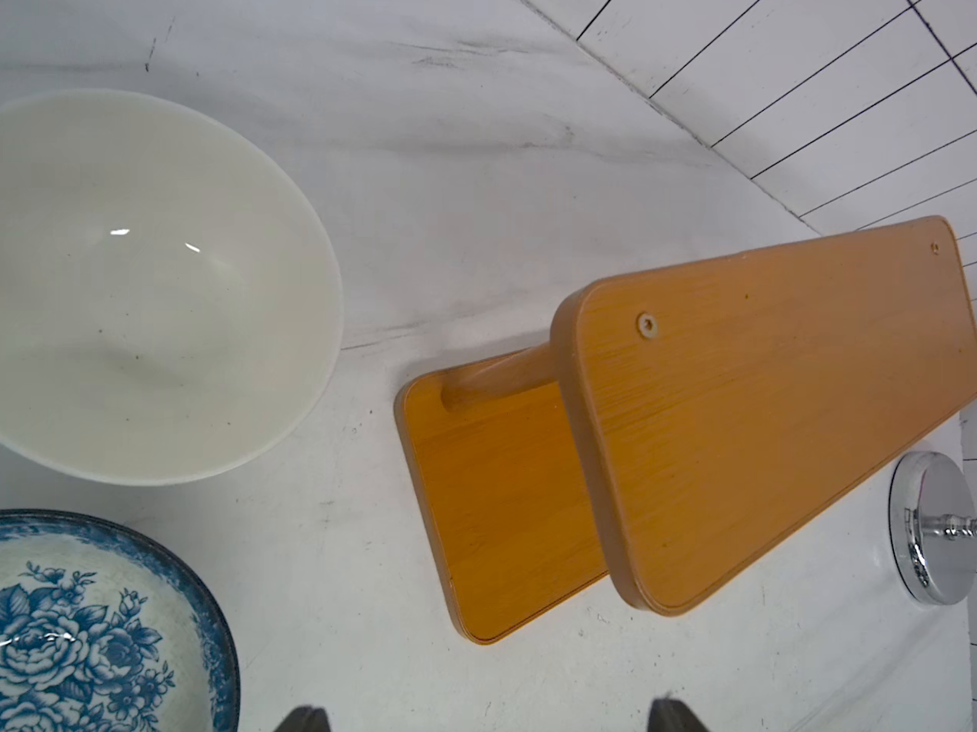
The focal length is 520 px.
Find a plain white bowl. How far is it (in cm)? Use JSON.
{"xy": [118, 278], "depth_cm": 20.9}
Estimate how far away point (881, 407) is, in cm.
22.0
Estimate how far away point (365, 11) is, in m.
0.283
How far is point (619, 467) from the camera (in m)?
0.146
